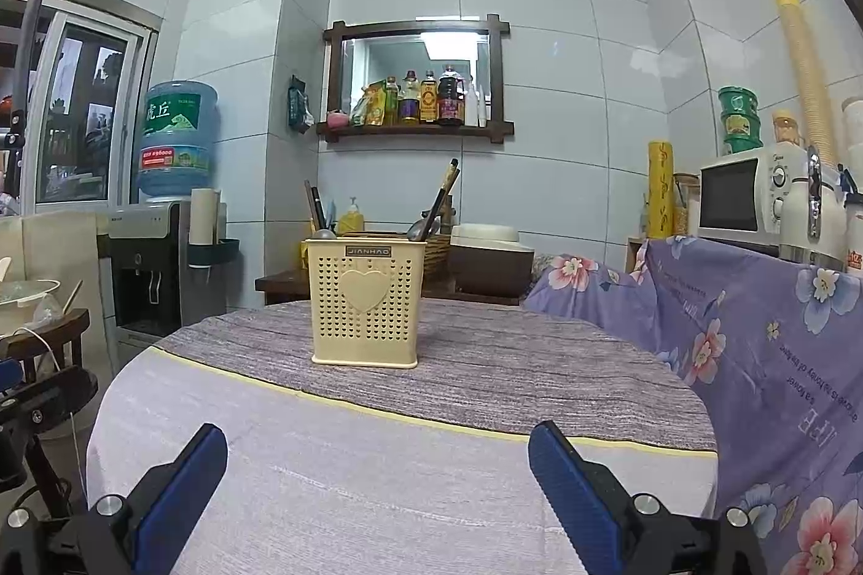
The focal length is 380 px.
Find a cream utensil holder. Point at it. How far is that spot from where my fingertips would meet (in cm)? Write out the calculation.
Where the fingertips would meet: pixel (380, 421), depth ≈ 12.9 cm
Cream utensil holder: pixel (364, 283), depth ≈ 44.1 cm
Ahead = object depth - fingertip depth = 44.1 - 12.9 = 31.2 cm
Right of the fingertips ≈ -1.7 cm
Down from the fingertips ≈ -7.6 cm
Distance = sqrt(ahead^2 + right^2 + down^2) = sqrt(31.2^2 + (-1.7)^2 + (-7.6)^2) = 32.2 cm
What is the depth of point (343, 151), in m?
1.453
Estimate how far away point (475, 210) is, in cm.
137.8
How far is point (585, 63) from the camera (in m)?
1.097
